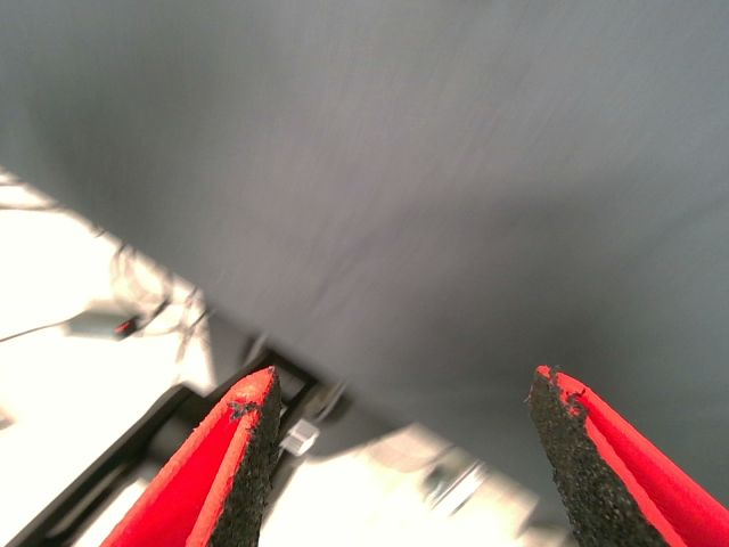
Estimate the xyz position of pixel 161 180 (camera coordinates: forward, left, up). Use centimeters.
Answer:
(22.8, 10.8, 5.3)

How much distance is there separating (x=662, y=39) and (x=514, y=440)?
18.9cm

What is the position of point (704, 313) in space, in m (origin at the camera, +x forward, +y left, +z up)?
(0.185, -0.144, -0.014)

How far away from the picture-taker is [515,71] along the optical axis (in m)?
0.170

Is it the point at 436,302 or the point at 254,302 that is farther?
the point at 254,302

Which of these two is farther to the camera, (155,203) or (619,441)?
(155,203)

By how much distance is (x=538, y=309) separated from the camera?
0.203 m

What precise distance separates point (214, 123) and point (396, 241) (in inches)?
4.09

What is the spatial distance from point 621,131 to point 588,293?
0.068 metres

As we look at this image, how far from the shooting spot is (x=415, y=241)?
20.5 cm

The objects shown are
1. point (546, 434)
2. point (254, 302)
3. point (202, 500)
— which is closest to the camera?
point (202, 500)

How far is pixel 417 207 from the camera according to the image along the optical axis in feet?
0.654

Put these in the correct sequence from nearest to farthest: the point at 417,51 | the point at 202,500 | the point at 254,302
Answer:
the point at 202,500, the point at 417,51, the point at 254,302

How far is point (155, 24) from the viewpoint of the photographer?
199 mm

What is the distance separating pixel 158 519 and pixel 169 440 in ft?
1.408

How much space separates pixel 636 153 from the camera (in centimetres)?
17.0

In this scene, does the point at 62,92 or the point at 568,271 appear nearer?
the point at 568,271

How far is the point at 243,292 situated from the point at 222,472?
18.1 centimetres

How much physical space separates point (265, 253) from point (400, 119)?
0.312ft

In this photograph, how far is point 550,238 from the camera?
190 mm

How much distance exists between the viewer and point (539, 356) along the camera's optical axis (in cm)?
21.1

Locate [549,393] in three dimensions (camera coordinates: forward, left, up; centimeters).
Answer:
(8.6, -3.6, -2.2)

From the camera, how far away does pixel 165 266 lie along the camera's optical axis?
24.6cm
